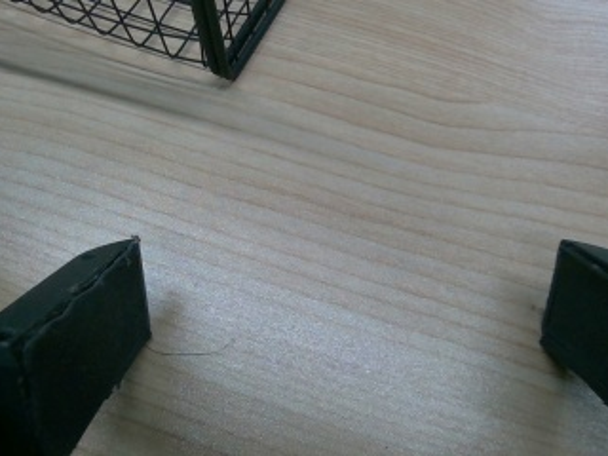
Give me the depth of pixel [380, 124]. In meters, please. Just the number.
0.123
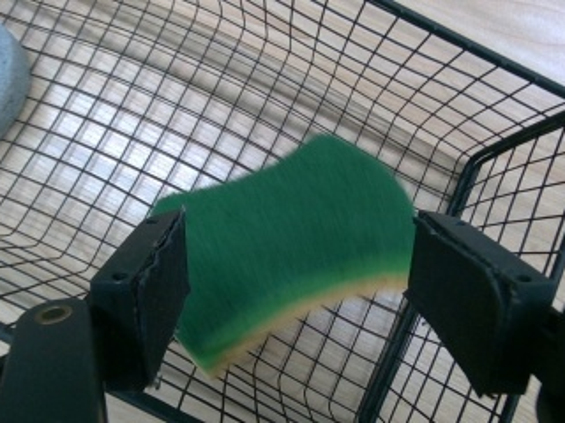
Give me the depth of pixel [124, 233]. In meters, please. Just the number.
0.182
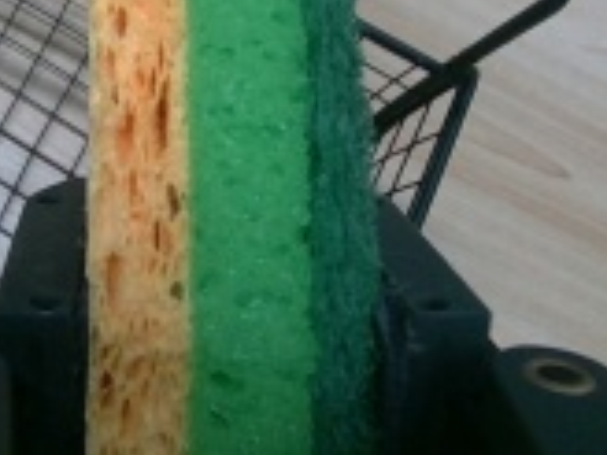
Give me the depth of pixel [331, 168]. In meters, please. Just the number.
0.077
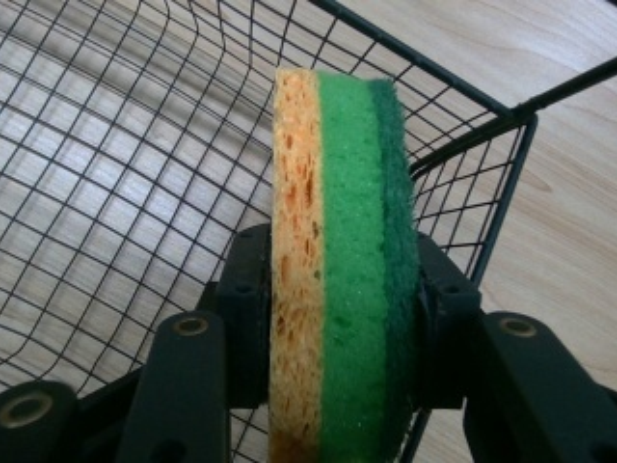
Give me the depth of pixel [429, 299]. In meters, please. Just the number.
0.077
